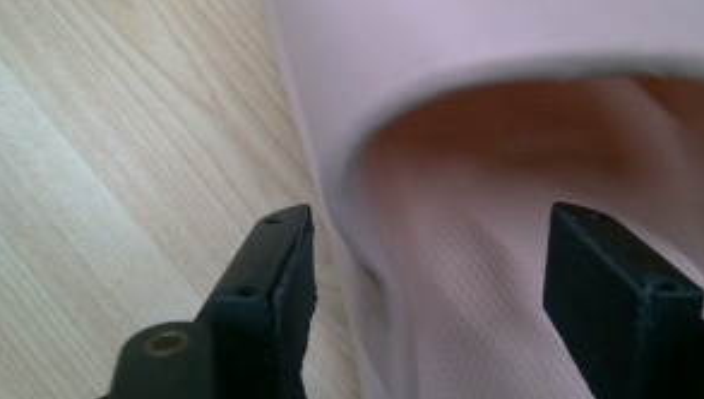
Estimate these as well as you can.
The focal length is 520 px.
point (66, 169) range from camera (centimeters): 15.7
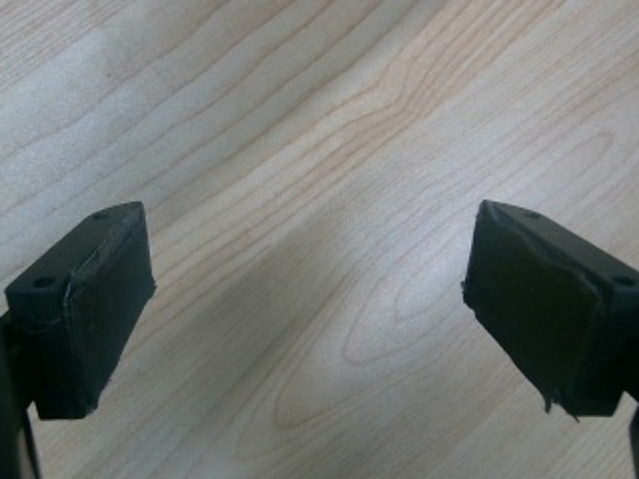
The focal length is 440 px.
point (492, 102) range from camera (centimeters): 15.6
